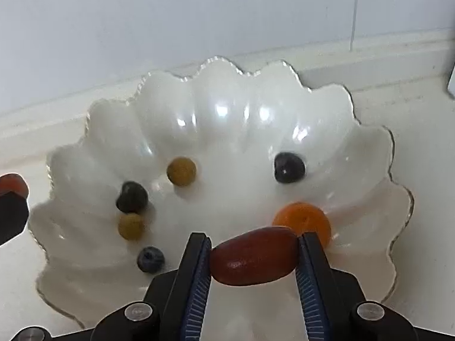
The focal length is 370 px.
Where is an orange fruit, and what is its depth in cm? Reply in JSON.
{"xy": [302, 217], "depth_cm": 26.2}
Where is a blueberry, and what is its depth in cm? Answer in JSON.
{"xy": [150, 260], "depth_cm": 27.2}
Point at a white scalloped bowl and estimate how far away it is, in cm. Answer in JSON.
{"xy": [223, 118], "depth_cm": 35.3}
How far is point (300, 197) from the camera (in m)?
0.310
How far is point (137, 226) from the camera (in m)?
0.288
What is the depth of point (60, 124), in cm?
35.9
